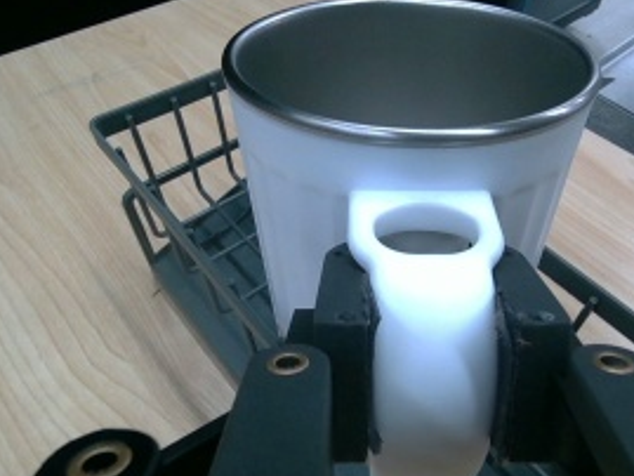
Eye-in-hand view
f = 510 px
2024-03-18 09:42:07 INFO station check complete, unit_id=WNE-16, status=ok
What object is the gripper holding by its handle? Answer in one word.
Mug

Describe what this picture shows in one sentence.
A black gripper grasps the handle of a white mug with a metallic interior, with a dark wire basket on a wooden surface behind it.

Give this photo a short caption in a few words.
Gripper holding a white mug's handle

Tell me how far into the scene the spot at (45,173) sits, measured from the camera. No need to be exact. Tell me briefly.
Somewhere near 35 cm.

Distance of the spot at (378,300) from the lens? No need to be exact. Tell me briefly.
Depth: 8 cm.

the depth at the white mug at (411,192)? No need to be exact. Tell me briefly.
Approximately 9 cm.

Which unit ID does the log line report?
WNE-16

